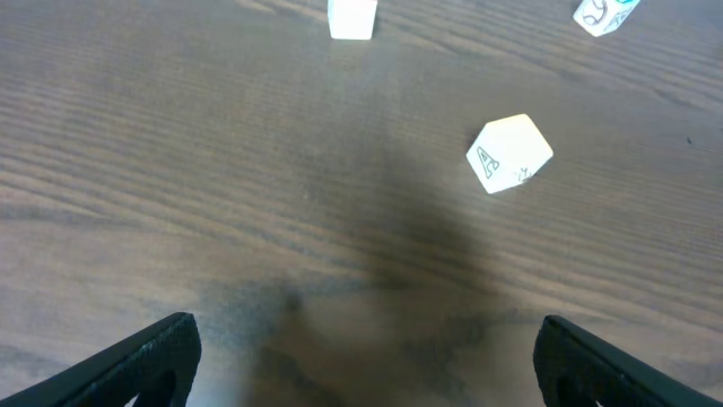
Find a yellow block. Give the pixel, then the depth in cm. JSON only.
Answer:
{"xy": [508, 153], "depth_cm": 19.6}

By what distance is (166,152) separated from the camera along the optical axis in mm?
203

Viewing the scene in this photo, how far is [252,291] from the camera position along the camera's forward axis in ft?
0.571

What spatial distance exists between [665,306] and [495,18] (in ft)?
0.786

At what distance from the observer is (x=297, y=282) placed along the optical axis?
179 mm

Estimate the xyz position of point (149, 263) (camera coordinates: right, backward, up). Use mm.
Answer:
(-102, -174, -28)

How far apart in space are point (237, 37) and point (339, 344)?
21.0 cm

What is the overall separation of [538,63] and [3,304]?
350 mm

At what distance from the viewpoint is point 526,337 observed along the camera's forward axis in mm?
181

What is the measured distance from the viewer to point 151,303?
0.166 metres

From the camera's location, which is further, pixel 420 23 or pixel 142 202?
pixel 420 23

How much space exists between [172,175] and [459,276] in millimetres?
162

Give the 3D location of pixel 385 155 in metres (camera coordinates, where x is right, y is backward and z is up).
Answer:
(0.013, -0.221, 0.029)

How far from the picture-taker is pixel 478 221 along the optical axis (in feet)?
0.684

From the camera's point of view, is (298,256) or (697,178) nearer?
(298,256)

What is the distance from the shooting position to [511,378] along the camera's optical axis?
171 mm

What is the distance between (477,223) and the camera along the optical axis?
0.208 meters

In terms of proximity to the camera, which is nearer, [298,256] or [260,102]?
[298,256]
